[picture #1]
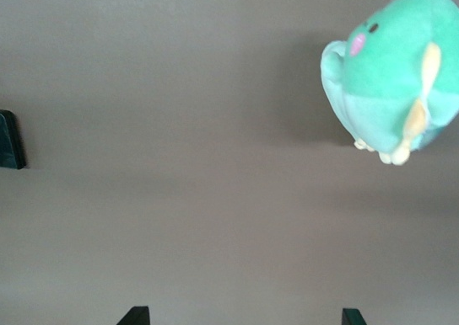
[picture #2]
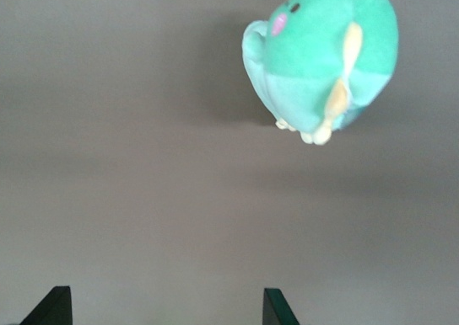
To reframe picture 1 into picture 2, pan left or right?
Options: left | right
right
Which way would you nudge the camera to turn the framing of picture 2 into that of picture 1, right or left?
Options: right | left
left
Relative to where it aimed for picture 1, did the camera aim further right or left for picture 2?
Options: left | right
right
